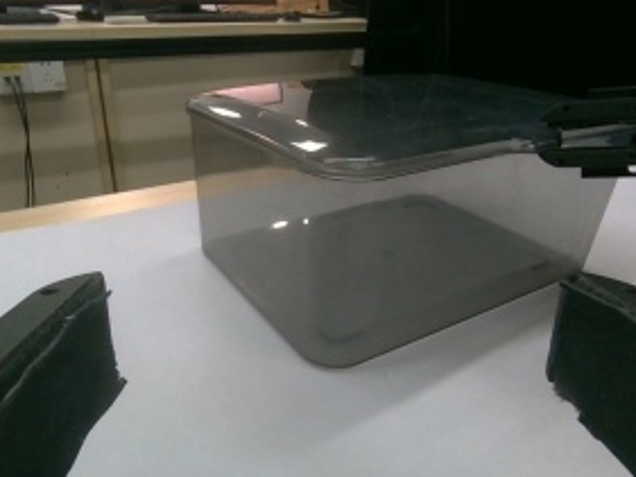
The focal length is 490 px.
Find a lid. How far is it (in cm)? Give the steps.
Position in the image: (370, 127)
Edges: (227, 128), (546, 128)
Size in the image = 546 - 227 = 319 px
Real size: about 16.0 cm
Distance = focal length * real size / size in the image = 490 * 16.0 / 319 = 24.6 cm
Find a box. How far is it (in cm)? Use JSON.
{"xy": [390, 213], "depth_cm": 20.6}
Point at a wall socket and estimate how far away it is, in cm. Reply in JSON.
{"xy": [39, 75], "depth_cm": 124.0}
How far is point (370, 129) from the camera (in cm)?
22.7
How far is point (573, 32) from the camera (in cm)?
118.5
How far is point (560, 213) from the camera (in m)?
0.276
